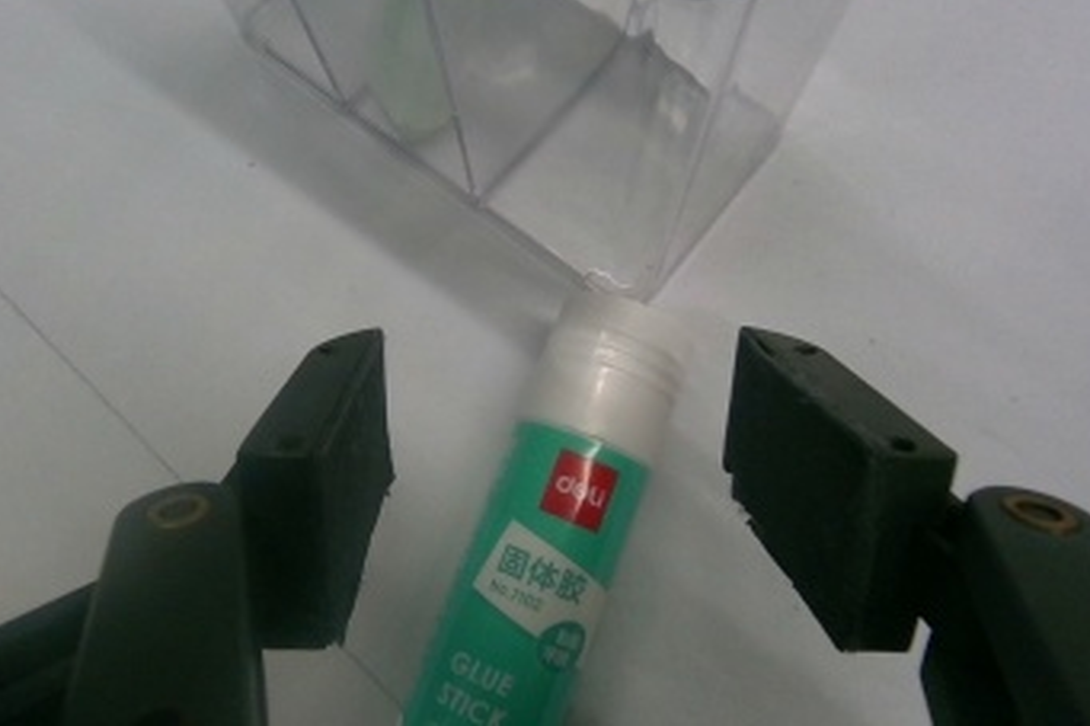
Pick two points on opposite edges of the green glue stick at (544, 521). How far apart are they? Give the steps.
Actual size ≈ 2.2 cm
Opposite edges: (489, 500), (617, 550)
Apparent size = √((617 - 489)² + (550 - 500)²) = 137 px
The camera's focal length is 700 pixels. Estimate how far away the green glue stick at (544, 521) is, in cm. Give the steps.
Distance = focal length × actual size / apparent size = 700 × 2.2 / 137 = 11.2 cm
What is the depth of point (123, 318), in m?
0.156
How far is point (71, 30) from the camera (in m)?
0.183
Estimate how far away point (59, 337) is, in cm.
15.6
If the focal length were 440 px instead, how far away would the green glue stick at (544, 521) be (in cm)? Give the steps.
Distance = focal length × actual size / apparent size = 440 × 2.2 / 137 = 7.1 cm
